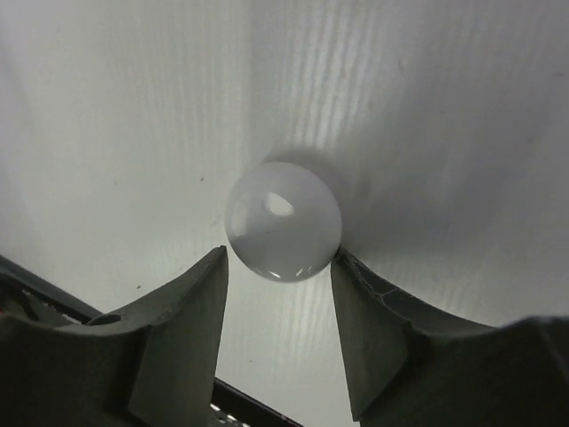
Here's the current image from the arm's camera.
For this photo, is point x=132, y=234 or point x=321, y=15 closer to the camera?
(1) point x=132, y=234
(2) point x=321, y=15

2

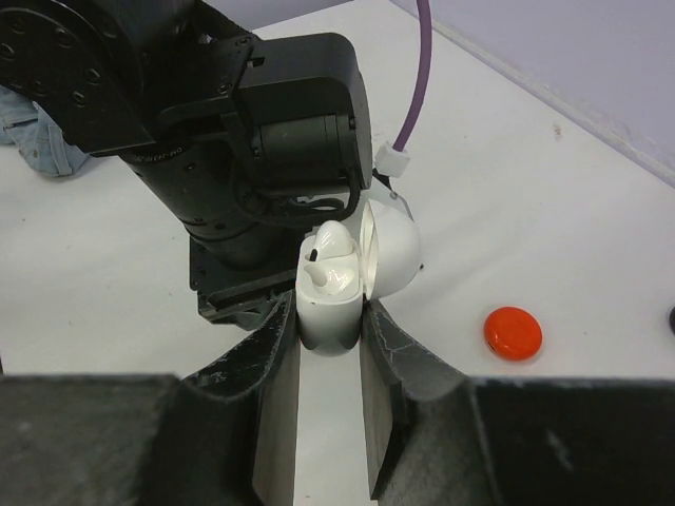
For this photo, is point x=615, y=42 or point x=290, y=392 closer to the camera?
(1) point x=290, y=392
(2) point x=615, y=42

1

